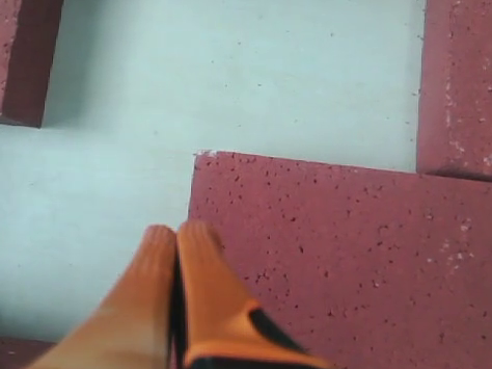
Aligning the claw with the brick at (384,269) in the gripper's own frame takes 9 cm right and 7 cm down.
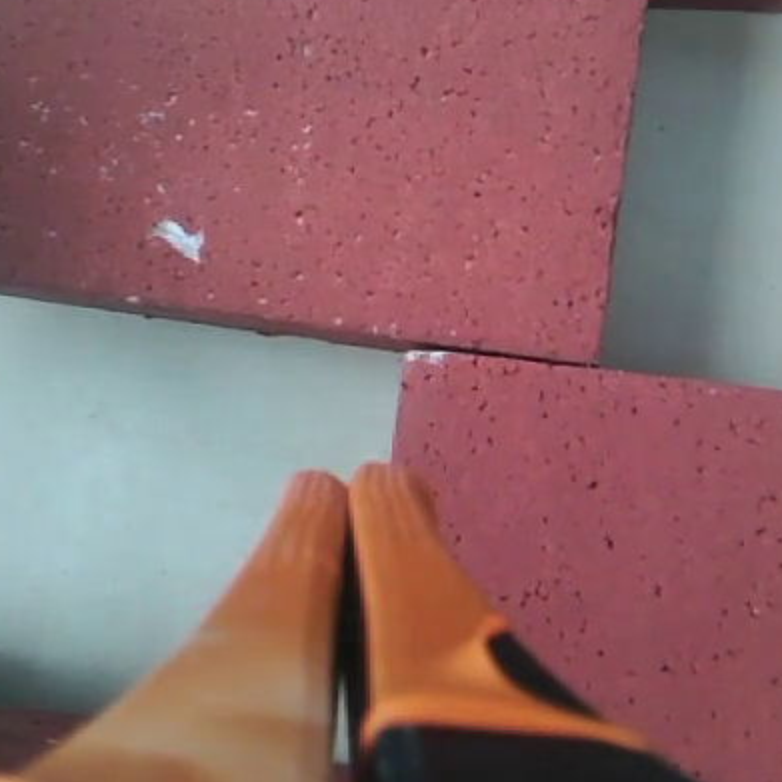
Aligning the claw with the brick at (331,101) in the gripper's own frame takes 0 cm left and 2 cm up.
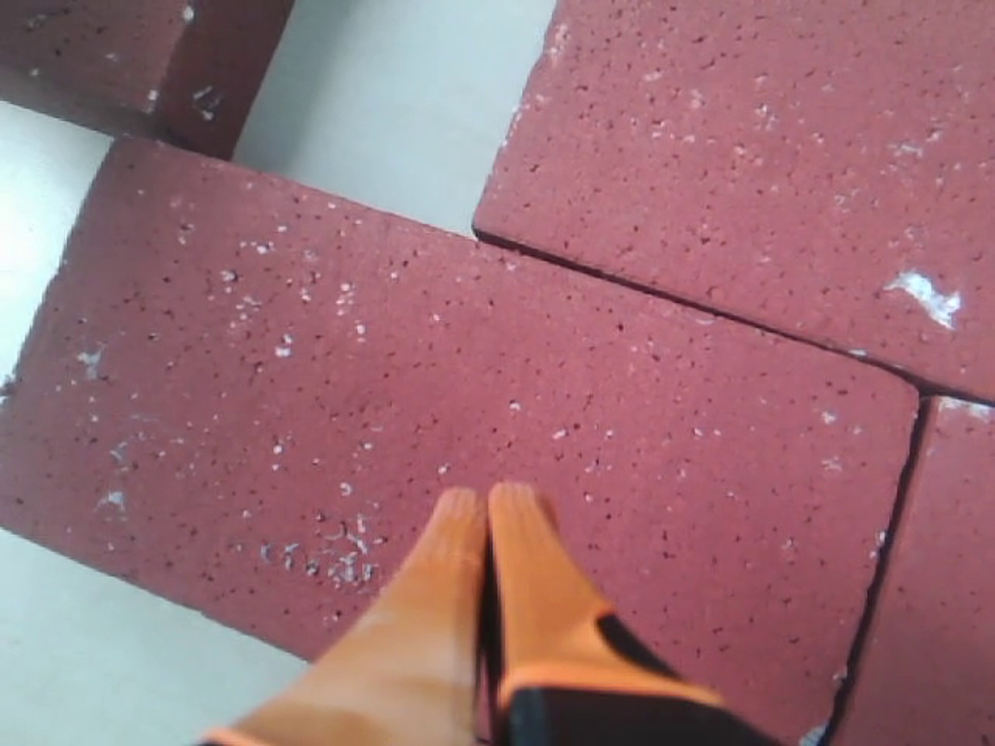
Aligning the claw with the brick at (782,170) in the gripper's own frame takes 8 cm right and 4 cm up.
